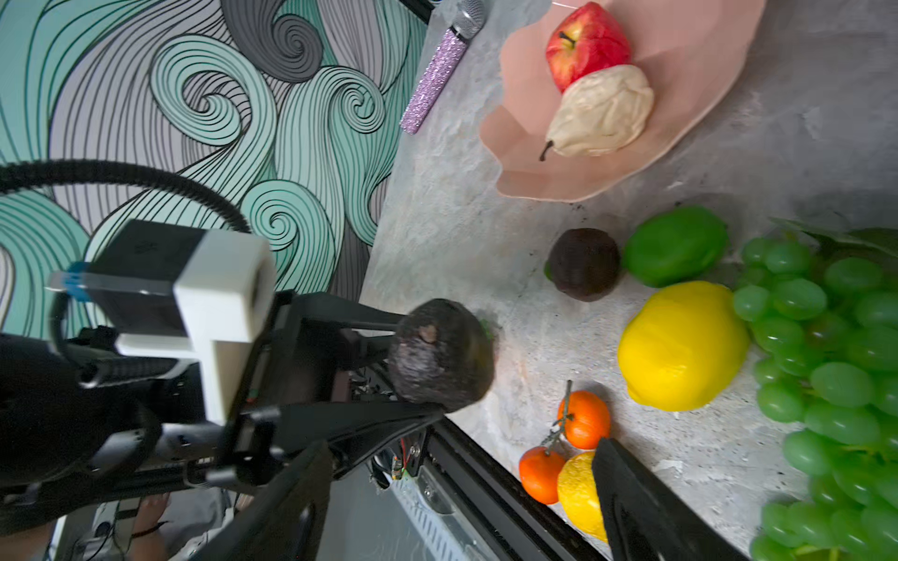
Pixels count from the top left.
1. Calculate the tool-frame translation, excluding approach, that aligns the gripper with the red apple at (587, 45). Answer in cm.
11.2 right; 13.2 up
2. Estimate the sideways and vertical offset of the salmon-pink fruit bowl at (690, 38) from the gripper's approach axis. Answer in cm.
19.1 right; 13.5 up
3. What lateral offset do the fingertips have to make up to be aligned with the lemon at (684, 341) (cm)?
13.3 right
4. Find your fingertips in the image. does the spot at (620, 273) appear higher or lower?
higher
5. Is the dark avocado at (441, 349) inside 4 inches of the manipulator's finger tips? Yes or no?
yes
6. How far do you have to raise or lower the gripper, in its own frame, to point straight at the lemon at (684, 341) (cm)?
2.9 down
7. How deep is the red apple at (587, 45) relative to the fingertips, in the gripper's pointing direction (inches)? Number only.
10.4
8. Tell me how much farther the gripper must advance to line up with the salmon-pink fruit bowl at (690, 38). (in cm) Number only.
25.0
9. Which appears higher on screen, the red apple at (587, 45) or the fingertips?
the red apple at (587, 45)
